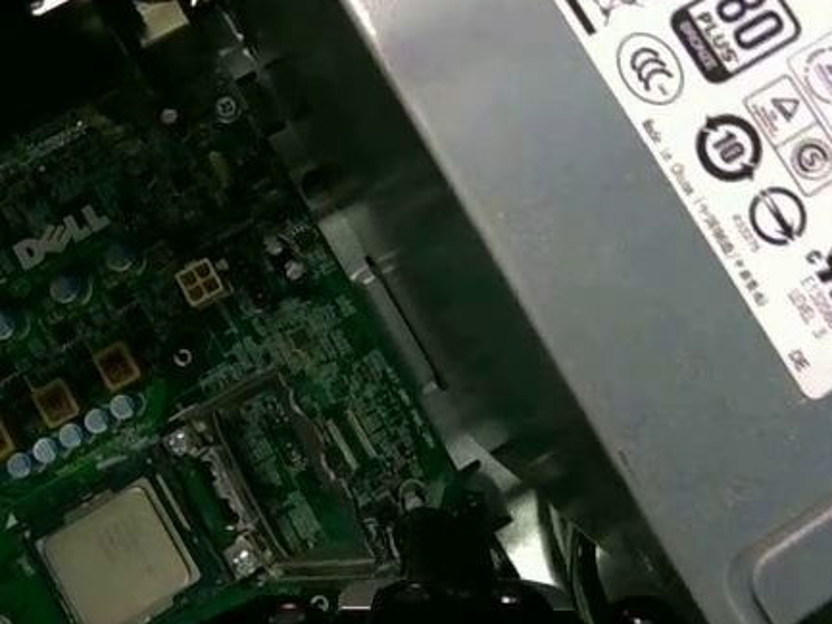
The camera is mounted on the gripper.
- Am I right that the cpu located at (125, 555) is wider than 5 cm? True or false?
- false
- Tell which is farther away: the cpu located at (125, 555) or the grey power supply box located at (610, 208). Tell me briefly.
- The cpu is the more distant one.
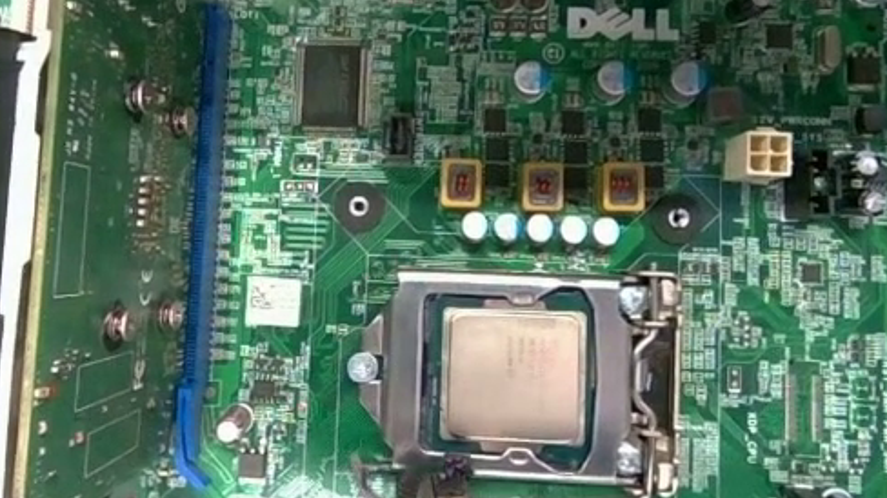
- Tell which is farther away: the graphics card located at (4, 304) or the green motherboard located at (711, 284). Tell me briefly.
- The green motherboard is the more distant one.
